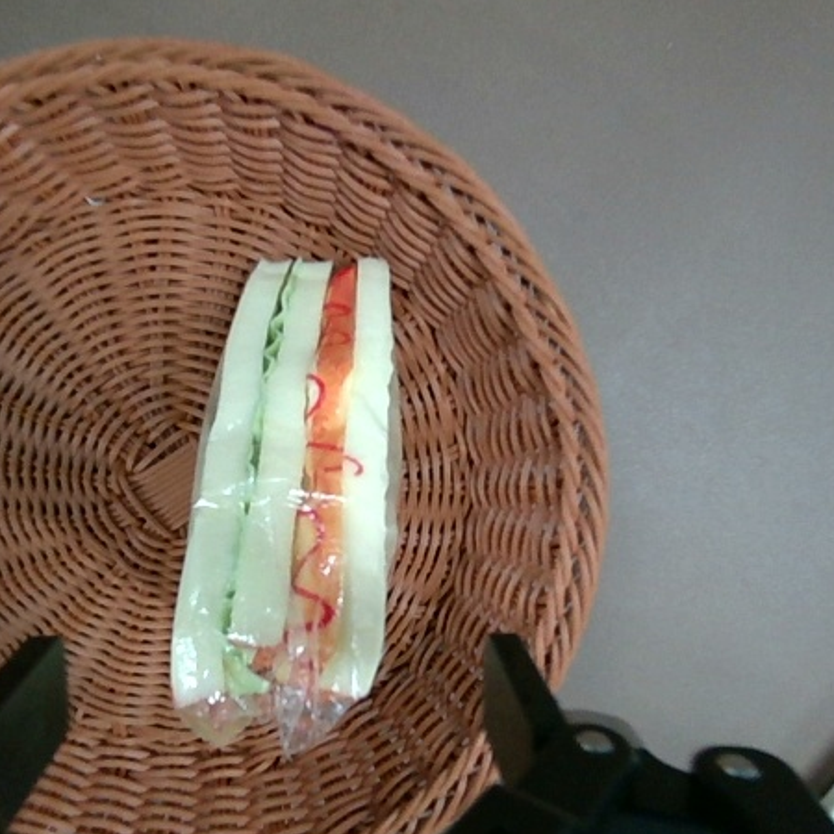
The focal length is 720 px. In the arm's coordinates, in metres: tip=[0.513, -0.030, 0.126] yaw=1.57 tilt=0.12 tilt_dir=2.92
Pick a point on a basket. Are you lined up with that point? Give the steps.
Basket: pixel (8, 275)
Spot straight below the gripper: (318, 639)
Error right in the image ≈ -0.118 m
Error up in the image ≈ 0.105 m
Image right, in the arm's axes = (cos(yaw), sin(yaw)) = (cos(1.57), sin(1.57)) = (0.001, 1.000)
Image up, in the arm's axes = (-sin(yaw), cos(yaw)) = (-1.000, 0.001)
Move = error right · image right + error up · image up = -0.118 · (0.001, 1.000) + 0.105 · (-1.000, 0.001) = (-0.105, -0.118) m
Target = tip + move = (0.513, -0.030) + (-0.105, -0.118) = (0.408, -0.148) m
Distance to move = √((-0.105)² + (-0.118)²) = 0.158 m
Lined up (within 0.02 m)? 0.158 ≥ 0.02, so no
